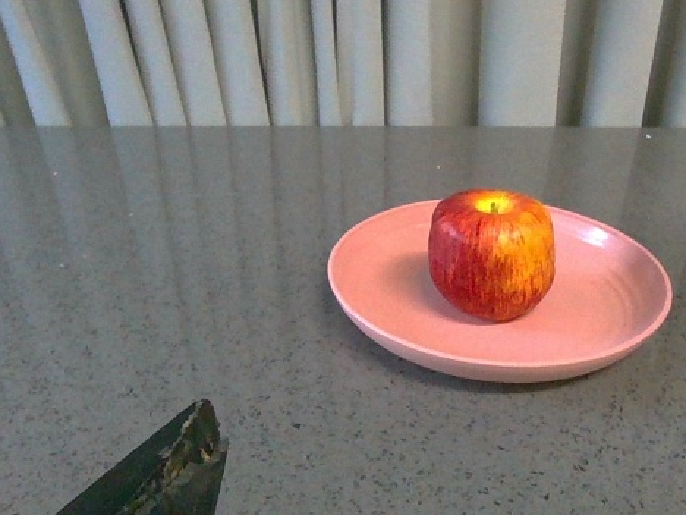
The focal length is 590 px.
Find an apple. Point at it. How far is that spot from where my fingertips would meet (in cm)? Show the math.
Where the fingertips would meet: at (452, 407), depth ~ 10.2 cm
Apple: at (491, 254), depth ~ 29.8 cm
Forward = object depth - fingertip depth = 29.8 - 10.2 = 19.6 cm
Right of the fingertips ~ 3.7 cm
Down from the fingertips ~ -3.6 cm
Total distance = sqrt(forward**2 + right**2 + down**2) = sqrt(19.6**2 + 3.7**2 + (-3.6)**2) = 20.3 cm
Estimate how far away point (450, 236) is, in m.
0.309
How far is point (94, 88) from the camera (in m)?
0.725
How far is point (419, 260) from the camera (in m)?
0.394
